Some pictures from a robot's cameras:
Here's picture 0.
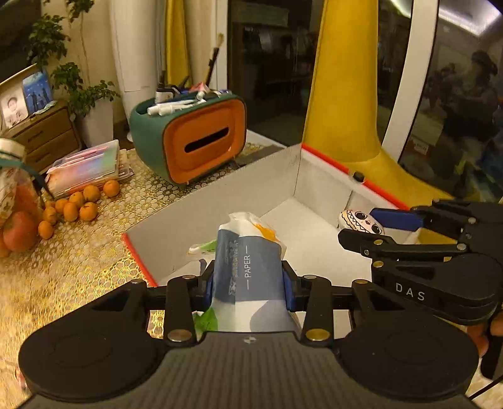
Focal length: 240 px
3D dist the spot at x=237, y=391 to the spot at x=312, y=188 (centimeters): 35.3
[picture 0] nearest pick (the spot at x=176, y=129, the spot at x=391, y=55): spot at x=176, y=129
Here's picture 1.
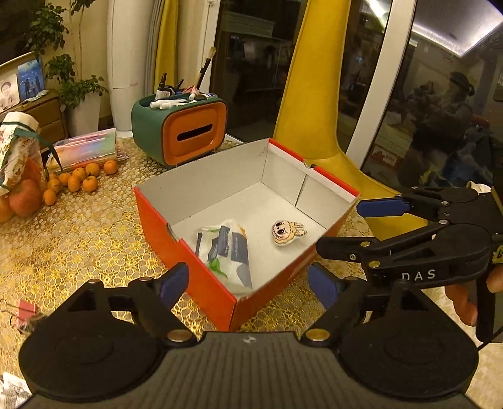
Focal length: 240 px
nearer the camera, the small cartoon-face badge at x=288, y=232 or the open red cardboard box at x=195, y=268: open red cardboard box
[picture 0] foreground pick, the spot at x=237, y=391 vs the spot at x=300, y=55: spot at x=237, y=391
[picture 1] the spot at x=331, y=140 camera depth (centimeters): 59.9
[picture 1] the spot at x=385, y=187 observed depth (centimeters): 69.4
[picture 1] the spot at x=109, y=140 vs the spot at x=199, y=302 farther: spot at x=109, y=140
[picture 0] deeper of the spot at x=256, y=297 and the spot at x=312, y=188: spot at x=312, y=188
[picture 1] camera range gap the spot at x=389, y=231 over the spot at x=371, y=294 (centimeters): 55.6
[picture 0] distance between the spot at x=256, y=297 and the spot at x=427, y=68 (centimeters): 96.4
